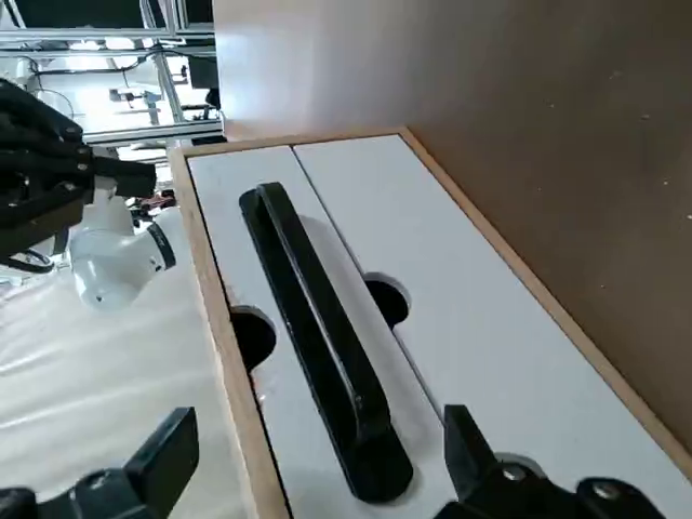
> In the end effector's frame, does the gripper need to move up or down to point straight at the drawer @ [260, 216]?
Up.
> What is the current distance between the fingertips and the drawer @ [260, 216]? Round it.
0.14 meters.
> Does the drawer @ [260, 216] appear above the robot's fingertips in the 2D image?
Yes.
